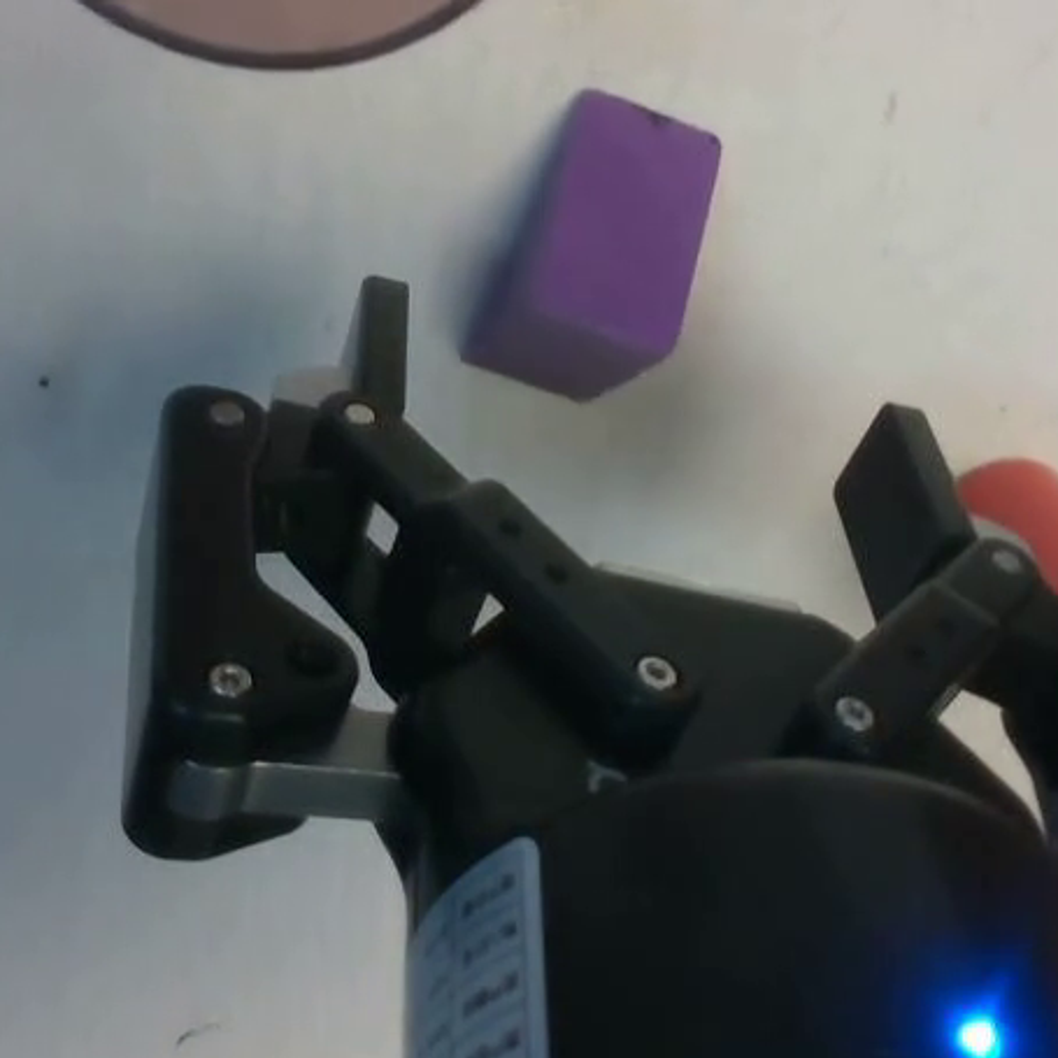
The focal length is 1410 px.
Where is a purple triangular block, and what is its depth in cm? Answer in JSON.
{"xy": [594, 240], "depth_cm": 24.5}
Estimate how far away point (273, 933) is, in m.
0.397
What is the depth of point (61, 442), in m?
0.293
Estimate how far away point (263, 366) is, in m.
0.284
